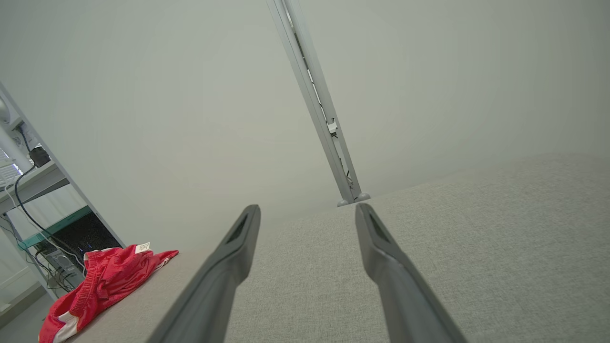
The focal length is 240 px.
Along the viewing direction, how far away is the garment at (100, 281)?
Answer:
It's 18.0 in away.
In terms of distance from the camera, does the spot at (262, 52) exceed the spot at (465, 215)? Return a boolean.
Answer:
True
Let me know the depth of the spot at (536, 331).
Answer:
It's roughly 6.6 in from the lens.
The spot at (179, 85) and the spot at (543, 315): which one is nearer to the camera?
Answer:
The spot at (543, 315) is nearer.
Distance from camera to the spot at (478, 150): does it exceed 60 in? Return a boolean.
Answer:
False
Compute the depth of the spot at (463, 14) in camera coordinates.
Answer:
I'd estimate 20.7 in.
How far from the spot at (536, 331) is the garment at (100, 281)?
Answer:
Approximately 25.9 in.
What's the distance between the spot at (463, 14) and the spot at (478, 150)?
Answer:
roughly 13.5 in
